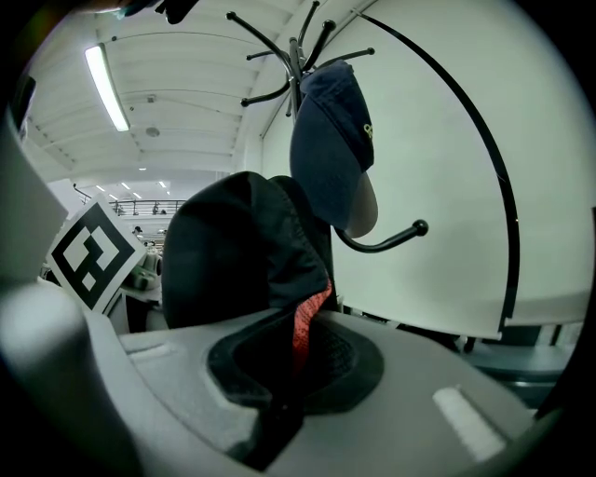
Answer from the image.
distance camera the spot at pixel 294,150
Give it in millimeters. Approx. 108mm
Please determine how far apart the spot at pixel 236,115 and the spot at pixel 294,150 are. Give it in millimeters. Approx. 2421mm
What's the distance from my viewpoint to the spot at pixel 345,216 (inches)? Approx. 5.8in
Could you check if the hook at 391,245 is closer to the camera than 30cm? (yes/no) Yes
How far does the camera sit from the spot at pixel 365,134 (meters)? Approx. 0.111m
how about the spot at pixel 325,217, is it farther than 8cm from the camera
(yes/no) Yes
